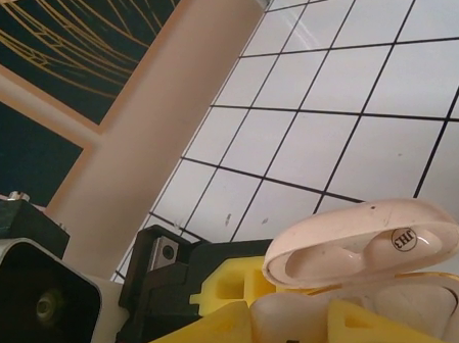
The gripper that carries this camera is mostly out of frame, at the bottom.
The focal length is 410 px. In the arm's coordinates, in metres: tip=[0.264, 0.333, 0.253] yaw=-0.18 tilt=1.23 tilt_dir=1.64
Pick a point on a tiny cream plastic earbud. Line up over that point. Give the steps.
Tiny cream plastic earbud: pixel (290, 322)
Where the gripper would land: (288, 327)
Error right in the picture ≈ 0.005 m
Error up in the picture ≈ -0.002 m
Picture right, in the arm's axes = (cos(yaw), sin(yaw)) = (cos(-0.18), sin(-0.18)) = (0.984, -0.179)
Picture up, in the arm's axes = (-sin(yaw), cos(yaw)) = (0.179, 0.984)
Move = error right × picture right + error up × picture up = 0.005 × (0.984, -0.179) + (-0.002) × (0.179, 0.984) = (0.005, -0.003) m
Goal = tip + move = (0.264, 0.333) + (0.005, -0.003) = (0.269, 0.330) m
Length of the move = √(0.005² + (-0.003)²) = 0.006 m
Lined up to begin with (within 0.02 m)? 0.006 < 0.02, so yes
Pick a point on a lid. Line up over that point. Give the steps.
Lid: pixel (367, 241)
Where the gripper would land: (288, 327)
Error right in the picture ≈ 0.019 m
Error up in the picture ≈ 0.021 m
Picture right, in the arm's axes = (cos(yaw), sin(yaw)) = (cos(-0.18), sin(-0.18)) = (0.984, -0.179)
Picture up, in the arm's axes = (-sin(yaw), cos(yaw)) = (0.179, 0.984)
Move = error right × picture right + error up × picture up = 0.019 × (0.984, -0.179) + 0.021 × (0.179, 0.984) = (0.022, 0.017) m
Goal = tip + move = (0.264, 0.333) + (0.022, 0.017) = (0.286, 0.350) m
Length of the move = √(0.022² + 0.017²) = 0.028 m
Lined up to begin with (within 0.02 m)? 0.028 ≥ 0.02, so no
